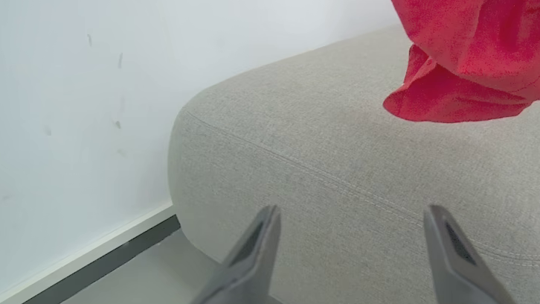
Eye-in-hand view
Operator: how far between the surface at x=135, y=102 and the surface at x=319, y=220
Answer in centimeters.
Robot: I get 39.8 cm.
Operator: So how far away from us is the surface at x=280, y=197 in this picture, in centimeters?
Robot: It's about 42.7 cm away.
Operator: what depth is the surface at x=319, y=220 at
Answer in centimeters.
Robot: I'd say 39.6 cm.
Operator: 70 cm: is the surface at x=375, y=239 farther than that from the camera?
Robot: no
